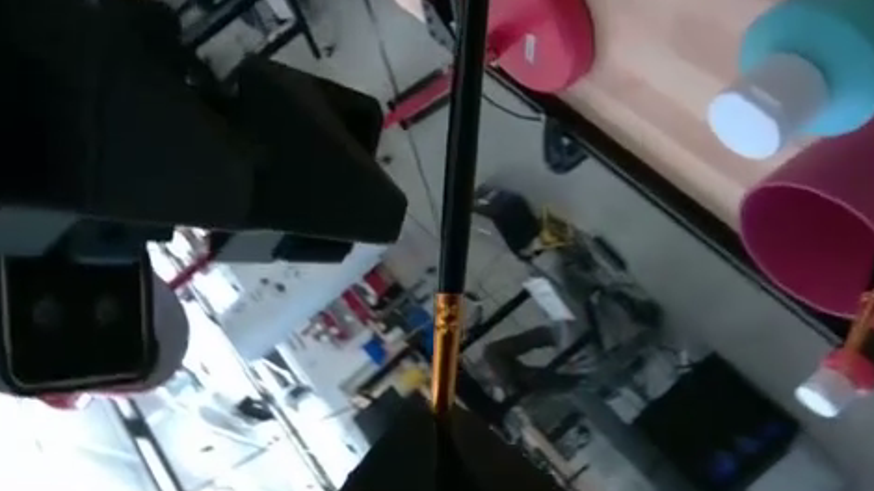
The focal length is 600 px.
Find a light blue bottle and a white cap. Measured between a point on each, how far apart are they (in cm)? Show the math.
Light blue bottle: pixel (839, 49), depth ~ 17.9 cm
White cap: pixel (768, 105), depth ~ 18.4 cm
Difference across the image ~ 2.3 cm
Depth difference = 18.4 - 17.9 = 0.5 cm
Distance = sqrt(difference across the image**2 + depth difference**2) = sqrt(2.3**2 + 0.5**2) = 2.4 cm
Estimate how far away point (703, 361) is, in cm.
270.8
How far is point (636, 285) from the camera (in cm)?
286.5
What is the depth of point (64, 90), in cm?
10.5
